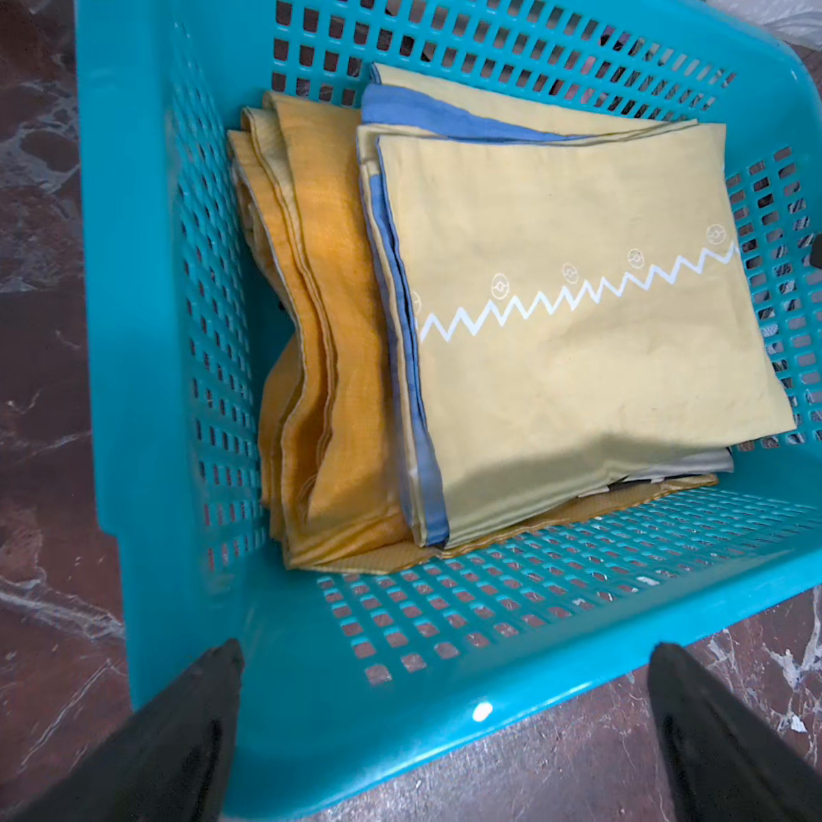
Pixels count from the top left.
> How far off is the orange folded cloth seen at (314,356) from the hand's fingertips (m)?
About 0.123 m.
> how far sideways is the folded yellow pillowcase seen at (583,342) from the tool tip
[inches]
2.9 in right.
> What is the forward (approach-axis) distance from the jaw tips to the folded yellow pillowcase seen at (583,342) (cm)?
About 16.4 cm.
